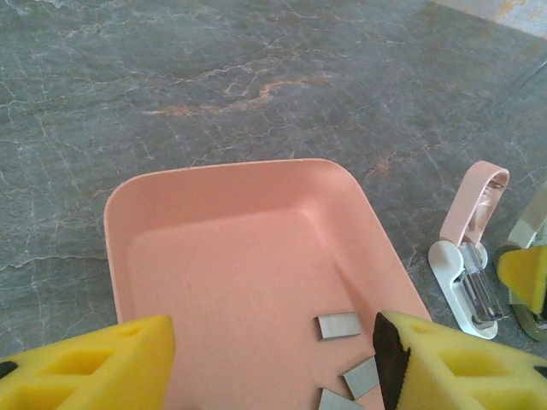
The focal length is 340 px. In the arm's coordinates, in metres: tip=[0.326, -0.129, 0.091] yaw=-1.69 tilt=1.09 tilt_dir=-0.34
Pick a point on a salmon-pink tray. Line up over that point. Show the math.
Salmon-pink tray: pixel (214, 180)
Where the gripper would land: (212, 370)
Offset right in the picture ≈ -0.014 m
Offset up in the picture ≈ 0.081 m
Picture right, in the arm's axes = (cos(yaw), sin(yaw)) = (cos(-1.69), sin(-1.69)) = (-0.119, -0.993)
Picture up, in the arm's axes = (-sin(yaw), cos(yaw)) = (0.993, -0.119)
Move = offset right × picture right + offset up × picture up = -0.014 × (-0.119, -0.993) + 0.081 × (0.993, -0.119) = (0.082, 0.004) m
Goal = tip + move = (0.326, -0.129) + (0.082, 0.004) = (0.408, -0.125) m
Distance to move = √(0.082² + 0.004²) = 0.082 m
Already lined up (within 0.02 m)? 0.082 ≥ 0.02, so no
